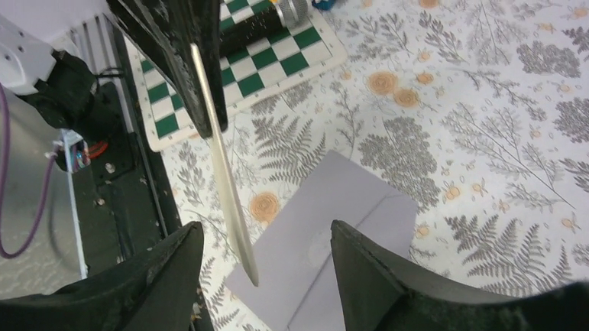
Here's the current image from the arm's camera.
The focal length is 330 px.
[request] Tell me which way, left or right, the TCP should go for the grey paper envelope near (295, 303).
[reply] right
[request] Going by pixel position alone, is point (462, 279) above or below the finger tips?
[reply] below
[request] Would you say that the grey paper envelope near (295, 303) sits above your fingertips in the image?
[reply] no
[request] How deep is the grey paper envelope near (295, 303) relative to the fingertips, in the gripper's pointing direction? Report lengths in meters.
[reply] 0.058
